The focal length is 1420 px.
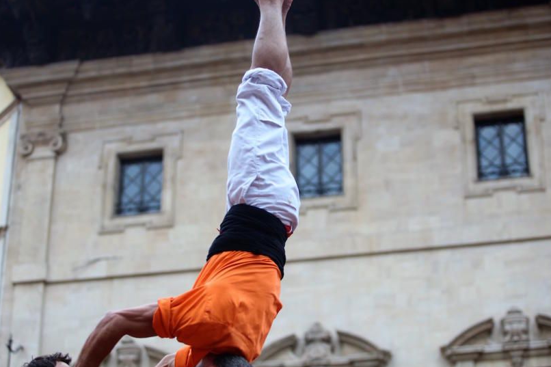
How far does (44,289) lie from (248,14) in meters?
4.62

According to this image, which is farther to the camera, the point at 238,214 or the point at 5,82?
the point at 5,82

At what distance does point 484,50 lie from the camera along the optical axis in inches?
719

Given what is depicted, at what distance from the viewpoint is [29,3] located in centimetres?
1987

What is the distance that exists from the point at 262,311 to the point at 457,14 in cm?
1229

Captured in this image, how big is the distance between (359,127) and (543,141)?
232cm

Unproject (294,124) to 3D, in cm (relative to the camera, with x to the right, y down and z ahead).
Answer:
(25, -77, 1836)

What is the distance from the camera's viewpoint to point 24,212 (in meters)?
18.9

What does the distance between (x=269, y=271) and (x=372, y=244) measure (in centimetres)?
1055

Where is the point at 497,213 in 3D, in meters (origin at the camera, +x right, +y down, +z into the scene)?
(2.67, 0.36, 17.14)

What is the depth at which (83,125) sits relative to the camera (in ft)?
63.2

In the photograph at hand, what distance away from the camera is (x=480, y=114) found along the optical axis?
1788cm

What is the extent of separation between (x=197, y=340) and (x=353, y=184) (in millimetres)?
11210

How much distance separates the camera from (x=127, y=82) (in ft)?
64.0

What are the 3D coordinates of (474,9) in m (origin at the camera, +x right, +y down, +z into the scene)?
(2.58, -2.26, 18.51)

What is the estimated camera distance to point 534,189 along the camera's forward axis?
17147 millimetres

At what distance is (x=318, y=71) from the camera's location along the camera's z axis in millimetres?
18678

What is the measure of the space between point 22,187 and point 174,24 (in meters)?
3.04

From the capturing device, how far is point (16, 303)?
59.5 feet

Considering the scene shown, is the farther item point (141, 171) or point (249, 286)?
point (141, 171)

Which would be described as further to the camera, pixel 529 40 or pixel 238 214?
pixel 529 40
